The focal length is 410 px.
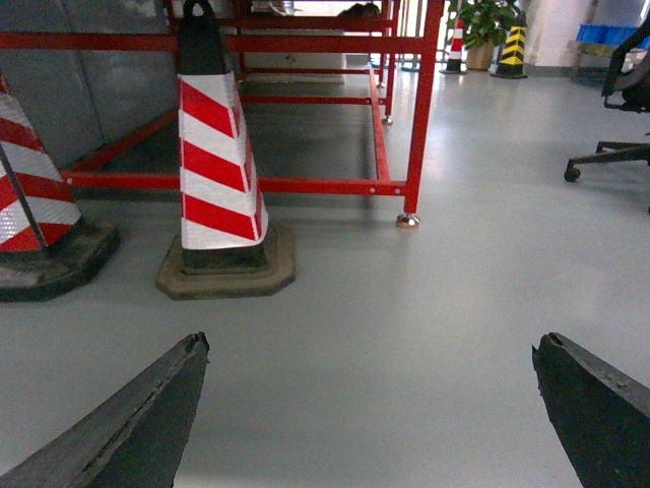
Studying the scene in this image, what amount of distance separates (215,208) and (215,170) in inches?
3.79

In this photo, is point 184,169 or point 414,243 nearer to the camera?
point 184,169

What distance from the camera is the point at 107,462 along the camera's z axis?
0.218 feet

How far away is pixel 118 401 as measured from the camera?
77 mm

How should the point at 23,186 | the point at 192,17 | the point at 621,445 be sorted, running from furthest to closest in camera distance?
the point at 23,186
the point at 192,17
the point at 621,445

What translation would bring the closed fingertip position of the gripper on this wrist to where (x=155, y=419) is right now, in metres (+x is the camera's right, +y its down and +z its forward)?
(-0.043, 0.010, -0.022)

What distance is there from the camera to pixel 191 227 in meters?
1.017

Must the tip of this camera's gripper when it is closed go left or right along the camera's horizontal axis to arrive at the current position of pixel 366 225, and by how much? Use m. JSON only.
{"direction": "right", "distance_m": 0.106}

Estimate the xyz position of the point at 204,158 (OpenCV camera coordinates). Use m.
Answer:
(-0.298, -0.222, 0.952)

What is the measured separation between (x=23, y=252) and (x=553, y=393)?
48.90 inches

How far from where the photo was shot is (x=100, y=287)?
106.7cm

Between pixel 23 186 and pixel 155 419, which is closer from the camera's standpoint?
pixel 155 419

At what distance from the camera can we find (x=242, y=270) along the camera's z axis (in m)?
1.070

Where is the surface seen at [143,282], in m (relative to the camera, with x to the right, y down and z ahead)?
(-0.503, 0.078, 1.087)

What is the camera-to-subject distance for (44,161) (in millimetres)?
1044

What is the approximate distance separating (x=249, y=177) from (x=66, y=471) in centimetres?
98.9

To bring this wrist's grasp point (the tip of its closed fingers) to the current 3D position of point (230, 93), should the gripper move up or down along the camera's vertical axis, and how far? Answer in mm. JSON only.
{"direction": "up", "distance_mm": 384}

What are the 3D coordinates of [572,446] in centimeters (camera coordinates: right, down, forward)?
(5.1, 4.2, 8.7)

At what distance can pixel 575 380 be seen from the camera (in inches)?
3.29

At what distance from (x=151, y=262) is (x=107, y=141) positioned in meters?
0.985

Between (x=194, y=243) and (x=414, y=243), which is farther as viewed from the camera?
(x=414, y=243)

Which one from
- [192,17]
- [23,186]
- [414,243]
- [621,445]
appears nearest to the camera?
[621,445]

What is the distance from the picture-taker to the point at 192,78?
883 mm

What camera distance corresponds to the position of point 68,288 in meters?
1.041

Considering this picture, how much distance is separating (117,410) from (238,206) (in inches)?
38.06

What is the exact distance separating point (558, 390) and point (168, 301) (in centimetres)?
104.0

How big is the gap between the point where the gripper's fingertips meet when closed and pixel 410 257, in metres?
1.123
